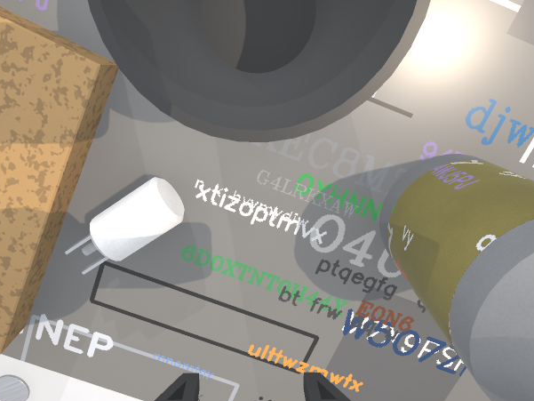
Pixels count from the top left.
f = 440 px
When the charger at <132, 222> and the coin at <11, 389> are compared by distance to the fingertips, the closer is the charger.
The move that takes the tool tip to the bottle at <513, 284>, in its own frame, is 2.8 inches to the right, 0.7 inches up and 0.7 inches forward.
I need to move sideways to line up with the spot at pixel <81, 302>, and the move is 3.7 inches to the left.
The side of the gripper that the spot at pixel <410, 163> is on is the right.
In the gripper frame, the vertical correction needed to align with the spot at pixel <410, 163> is 1.3 inches up.
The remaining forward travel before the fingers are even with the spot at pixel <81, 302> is 5.0 inches.
